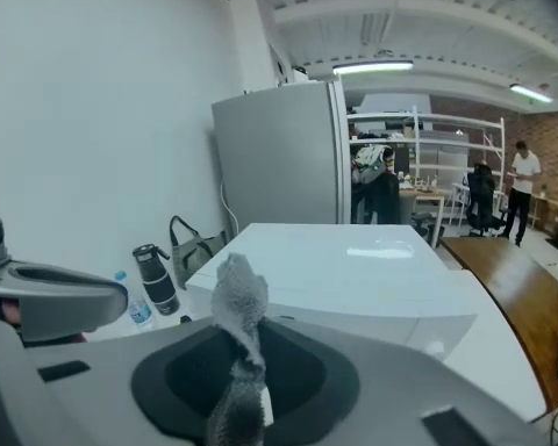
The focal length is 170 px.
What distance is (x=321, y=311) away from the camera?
21.5cm

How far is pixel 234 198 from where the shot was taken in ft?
2.600

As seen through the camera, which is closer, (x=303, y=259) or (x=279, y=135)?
(x=303, y=259)

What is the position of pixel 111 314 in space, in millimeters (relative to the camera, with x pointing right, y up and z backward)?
(-128, -72, -89)

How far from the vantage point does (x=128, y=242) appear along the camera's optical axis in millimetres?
423

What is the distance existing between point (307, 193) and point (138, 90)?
2.563 feet

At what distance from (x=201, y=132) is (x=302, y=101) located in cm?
50.3

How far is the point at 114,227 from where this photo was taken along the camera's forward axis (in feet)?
1.245

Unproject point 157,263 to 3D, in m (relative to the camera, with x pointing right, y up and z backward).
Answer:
(-0.361, -0.122, -0.440)

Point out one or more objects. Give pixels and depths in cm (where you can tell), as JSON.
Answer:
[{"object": "microwave", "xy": [364, 270], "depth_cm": 28.2}, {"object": "grey cloth", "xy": [241, 294]}]

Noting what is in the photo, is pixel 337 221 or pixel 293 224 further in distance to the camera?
pixel 337 221

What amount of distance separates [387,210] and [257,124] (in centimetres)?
141.0

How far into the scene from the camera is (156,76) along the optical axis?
0.479 metres

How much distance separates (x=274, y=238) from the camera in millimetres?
421

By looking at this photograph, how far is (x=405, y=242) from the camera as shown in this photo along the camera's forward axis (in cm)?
34.9

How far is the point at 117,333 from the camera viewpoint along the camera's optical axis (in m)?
0.338

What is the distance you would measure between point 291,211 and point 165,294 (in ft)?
1.943
